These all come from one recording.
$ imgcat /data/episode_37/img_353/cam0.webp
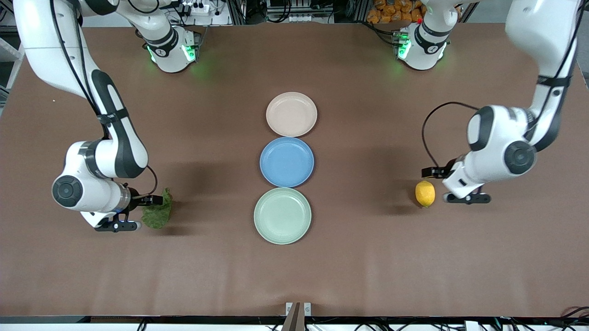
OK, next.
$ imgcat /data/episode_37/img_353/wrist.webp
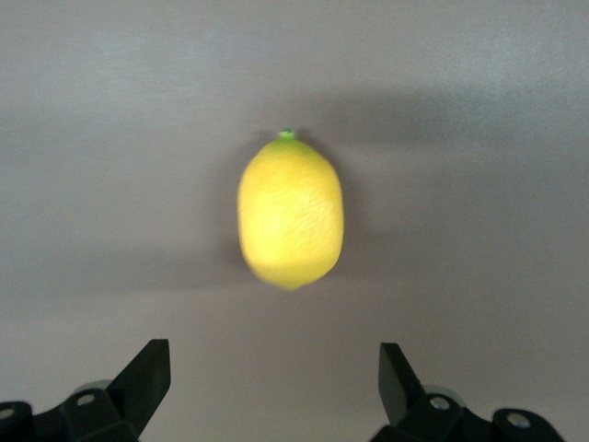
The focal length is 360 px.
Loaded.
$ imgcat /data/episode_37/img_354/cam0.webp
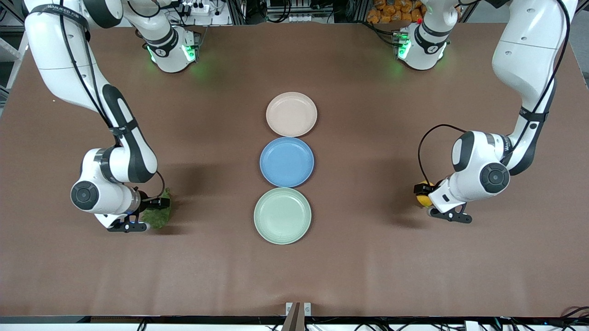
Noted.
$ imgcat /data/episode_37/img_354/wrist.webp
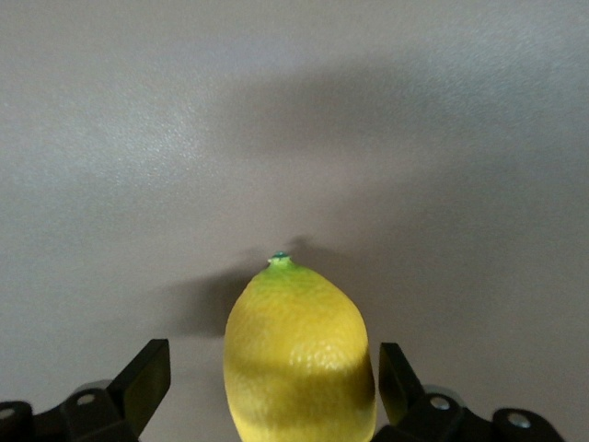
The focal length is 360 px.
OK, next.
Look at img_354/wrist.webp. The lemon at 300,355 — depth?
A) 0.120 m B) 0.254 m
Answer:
A) 0.120 m
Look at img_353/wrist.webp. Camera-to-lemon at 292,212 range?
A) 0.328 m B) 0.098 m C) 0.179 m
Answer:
C) 0.179 m
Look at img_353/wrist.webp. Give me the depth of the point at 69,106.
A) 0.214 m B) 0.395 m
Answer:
A) 0.214 m
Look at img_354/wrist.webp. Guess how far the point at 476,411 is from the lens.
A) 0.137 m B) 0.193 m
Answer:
B) 0.193 m
